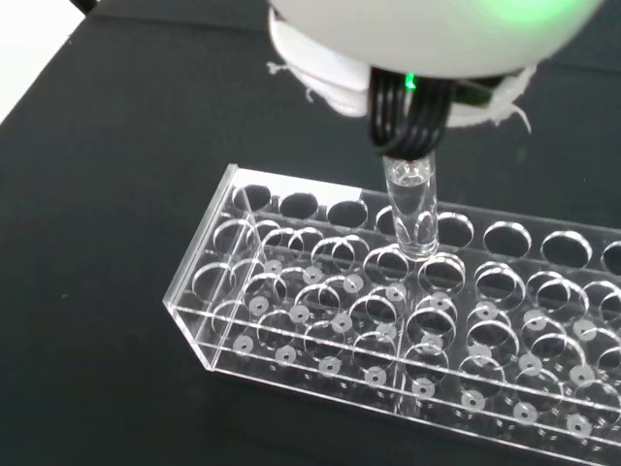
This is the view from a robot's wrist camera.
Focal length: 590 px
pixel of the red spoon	not visible
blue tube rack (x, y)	not visible
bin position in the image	no bin in this image
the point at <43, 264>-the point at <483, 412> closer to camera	the point at <483, 412>
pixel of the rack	<408, 321>
